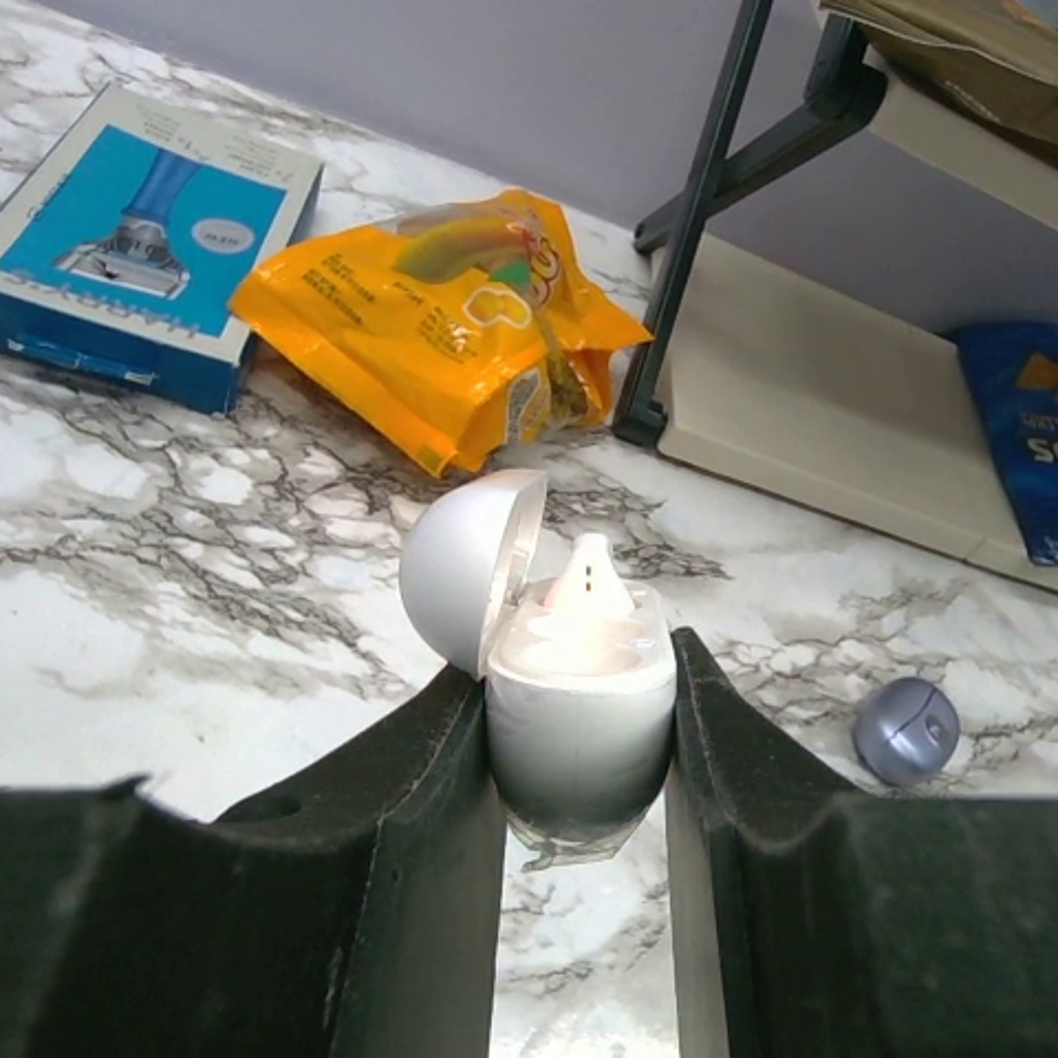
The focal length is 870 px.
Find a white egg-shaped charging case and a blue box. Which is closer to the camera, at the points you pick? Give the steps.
White egg-shaped charging case: pixel (569, 651), depth: about 11.2 cm
Blue box: pixel (104, 270), depth: about 38.1 cm
Depths: 11.2 < 38.1
Answer: white egg-shaped charging case
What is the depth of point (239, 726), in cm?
31.3
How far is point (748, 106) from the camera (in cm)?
59.2
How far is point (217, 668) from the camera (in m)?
0.323
